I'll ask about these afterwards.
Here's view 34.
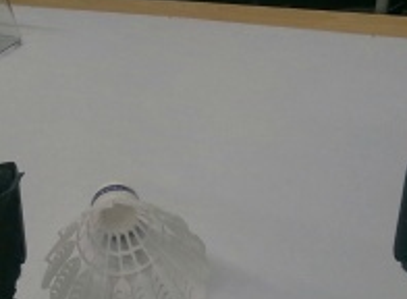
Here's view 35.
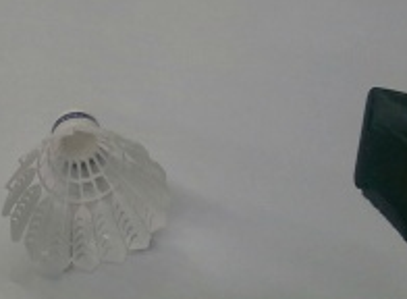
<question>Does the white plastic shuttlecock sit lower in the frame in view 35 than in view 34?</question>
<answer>no</answer>
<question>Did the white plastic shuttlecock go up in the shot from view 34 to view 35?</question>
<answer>yes</answer>
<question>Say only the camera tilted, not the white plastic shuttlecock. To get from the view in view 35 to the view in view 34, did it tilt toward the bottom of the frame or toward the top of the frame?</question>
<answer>toward the top of the frame</answer>
